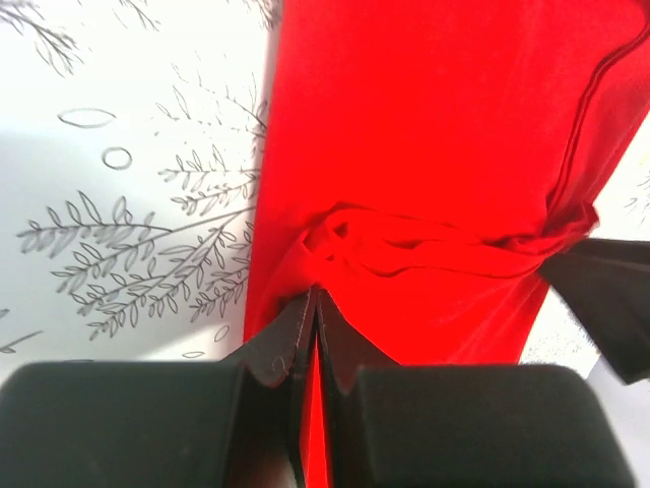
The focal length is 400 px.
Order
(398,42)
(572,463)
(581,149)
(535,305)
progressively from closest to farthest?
(572,463) → (398,42) → (581,149) → (535,305)

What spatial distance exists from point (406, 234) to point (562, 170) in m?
0.107

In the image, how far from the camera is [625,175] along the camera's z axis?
29.5 centimetres

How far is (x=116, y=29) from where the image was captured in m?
0.086

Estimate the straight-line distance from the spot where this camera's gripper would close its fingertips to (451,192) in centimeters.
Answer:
7.3

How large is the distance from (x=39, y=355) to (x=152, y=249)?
4.3 cm

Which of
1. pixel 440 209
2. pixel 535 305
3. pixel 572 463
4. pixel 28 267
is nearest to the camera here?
pixel 572 463

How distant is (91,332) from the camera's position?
0.383 ft

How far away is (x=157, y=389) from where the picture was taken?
0.032 metres

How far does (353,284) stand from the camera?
0.522ft

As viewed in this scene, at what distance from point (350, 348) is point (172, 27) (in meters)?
0.084

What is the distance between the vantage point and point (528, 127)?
0.174 meters

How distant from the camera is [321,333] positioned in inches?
3.91

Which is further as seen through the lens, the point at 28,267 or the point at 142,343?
the point at 142,343

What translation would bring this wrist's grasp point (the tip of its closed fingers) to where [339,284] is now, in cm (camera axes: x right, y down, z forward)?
(1.0, -0.4, 0.4)

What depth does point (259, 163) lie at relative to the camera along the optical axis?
0.398 feet

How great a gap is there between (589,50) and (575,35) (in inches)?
0.60

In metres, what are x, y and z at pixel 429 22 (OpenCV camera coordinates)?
(0.035, -0.070, 0.123)

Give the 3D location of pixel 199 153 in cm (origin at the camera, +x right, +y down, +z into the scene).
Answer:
(-3.2, -2.6, 10.9)

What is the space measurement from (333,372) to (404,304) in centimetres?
11.7

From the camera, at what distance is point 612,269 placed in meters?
0.211

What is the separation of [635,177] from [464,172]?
23.9 cm

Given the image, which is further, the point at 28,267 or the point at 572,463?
the point at 28,267

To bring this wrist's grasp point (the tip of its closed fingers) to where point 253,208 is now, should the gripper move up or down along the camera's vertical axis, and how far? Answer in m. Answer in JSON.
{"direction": "up", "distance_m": 0.030}

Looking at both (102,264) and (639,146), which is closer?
(102,264)

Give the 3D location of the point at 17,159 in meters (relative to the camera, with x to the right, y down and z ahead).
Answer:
(-0.066, -0.020, 0.087)

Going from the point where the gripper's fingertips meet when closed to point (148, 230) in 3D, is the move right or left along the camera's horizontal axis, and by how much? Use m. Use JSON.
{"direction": "left", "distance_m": 0.046}
